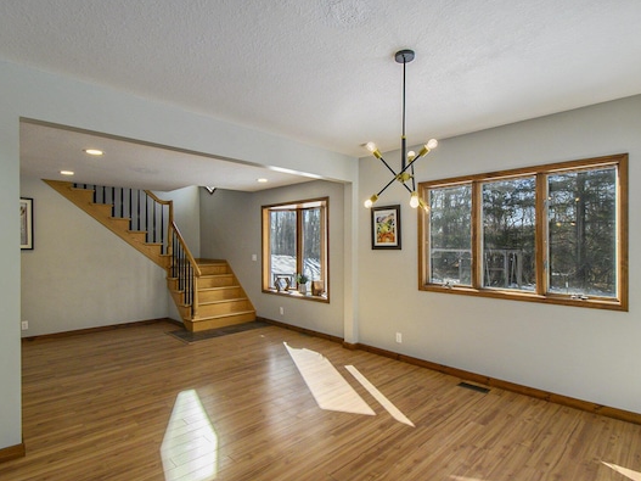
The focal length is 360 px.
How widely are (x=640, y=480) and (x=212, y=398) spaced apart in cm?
335

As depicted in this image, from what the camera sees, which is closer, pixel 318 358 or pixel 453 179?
pixel 453 179

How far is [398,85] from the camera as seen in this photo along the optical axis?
2.65 metres

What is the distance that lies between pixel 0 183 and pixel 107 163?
243 cm

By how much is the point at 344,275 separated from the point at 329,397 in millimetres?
1901

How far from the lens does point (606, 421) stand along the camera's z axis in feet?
9.42

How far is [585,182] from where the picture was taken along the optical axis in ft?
10.3

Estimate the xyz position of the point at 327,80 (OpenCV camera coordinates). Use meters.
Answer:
(0.06, -1.16, 2.60)

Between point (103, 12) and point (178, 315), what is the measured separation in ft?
20.0

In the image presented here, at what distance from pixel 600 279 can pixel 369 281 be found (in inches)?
102

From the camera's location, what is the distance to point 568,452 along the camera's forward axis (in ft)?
8.18

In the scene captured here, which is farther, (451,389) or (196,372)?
(196,372)

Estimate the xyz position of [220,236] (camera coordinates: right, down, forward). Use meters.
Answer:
(-2.14, -0.08, 7.87)

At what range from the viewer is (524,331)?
11.2 feet

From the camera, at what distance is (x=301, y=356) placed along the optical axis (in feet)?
15.7

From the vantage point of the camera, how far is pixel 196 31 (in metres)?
2.02

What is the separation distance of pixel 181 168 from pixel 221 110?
209 cm

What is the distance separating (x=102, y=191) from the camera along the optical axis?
7.35m

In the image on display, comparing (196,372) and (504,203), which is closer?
(504,203)

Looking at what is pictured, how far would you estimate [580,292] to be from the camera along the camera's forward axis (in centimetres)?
316

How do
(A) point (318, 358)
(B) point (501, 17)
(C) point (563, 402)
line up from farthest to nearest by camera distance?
(A) point (318, 358) → (C) point (563, 402) → (B) point (501, 17)

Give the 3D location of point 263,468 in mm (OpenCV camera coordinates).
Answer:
(-374, 1512, 2428)

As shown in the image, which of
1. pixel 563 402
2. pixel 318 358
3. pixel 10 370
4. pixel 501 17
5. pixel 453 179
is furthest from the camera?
pixel 318 358
